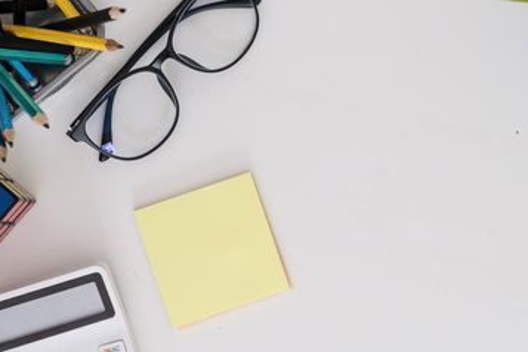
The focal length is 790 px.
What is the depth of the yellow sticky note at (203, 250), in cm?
70.4
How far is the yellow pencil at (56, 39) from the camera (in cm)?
58.5
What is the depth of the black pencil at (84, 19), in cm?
59.1
